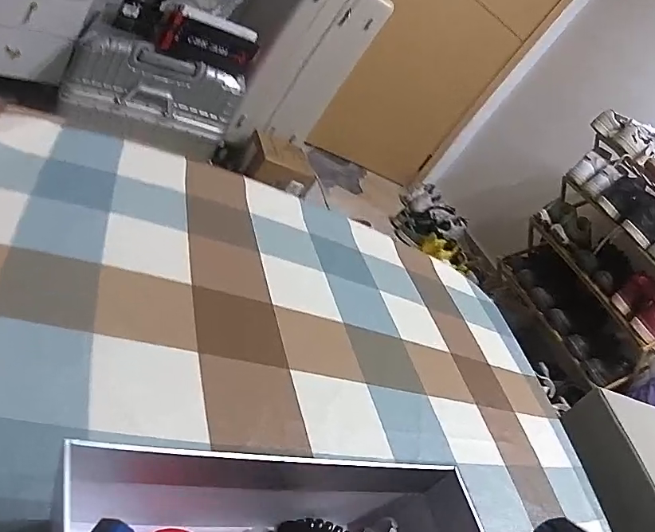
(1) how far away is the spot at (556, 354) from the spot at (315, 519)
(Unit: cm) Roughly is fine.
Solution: 152 cm
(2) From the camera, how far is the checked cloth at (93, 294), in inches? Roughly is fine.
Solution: 11 in
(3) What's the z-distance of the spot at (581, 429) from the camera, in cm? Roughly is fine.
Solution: 50 cm
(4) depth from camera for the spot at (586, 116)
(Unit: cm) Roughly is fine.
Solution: 191 cm
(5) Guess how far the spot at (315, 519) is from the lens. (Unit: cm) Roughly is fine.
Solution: 21 cm
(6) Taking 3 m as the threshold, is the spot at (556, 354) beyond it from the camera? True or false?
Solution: false
